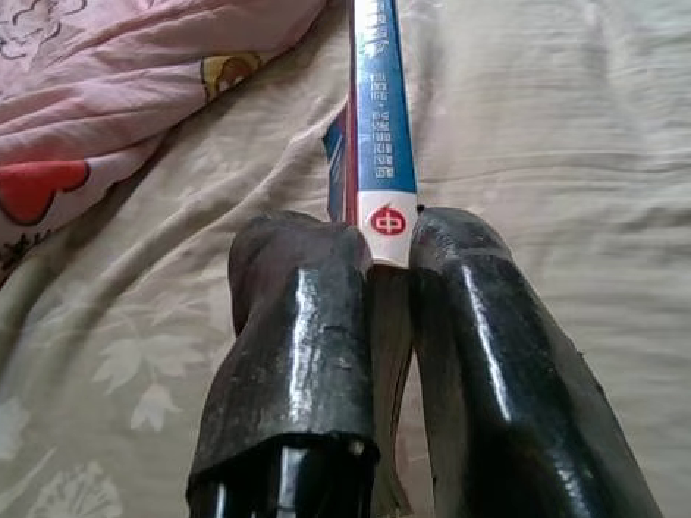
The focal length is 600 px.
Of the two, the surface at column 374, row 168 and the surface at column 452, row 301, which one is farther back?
the surface at column 374, row 168
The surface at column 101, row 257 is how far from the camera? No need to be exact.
45 cm
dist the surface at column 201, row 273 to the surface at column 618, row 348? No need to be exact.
28 cm
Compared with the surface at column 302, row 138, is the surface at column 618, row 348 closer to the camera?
yes
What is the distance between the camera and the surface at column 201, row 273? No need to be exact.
43 cm
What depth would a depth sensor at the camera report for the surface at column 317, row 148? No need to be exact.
48 cm
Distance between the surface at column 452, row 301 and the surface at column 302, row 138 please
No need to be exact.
44 cm
